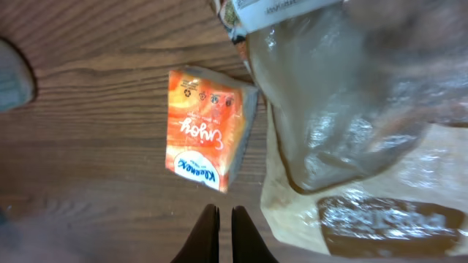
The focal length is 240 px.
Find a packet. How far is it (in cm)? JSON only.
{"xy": [212, 104], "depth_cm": 14.0}
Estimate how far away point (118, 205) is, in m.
0.277
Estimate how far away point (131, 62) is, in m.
0.179
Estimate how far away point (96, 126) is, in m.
0.226
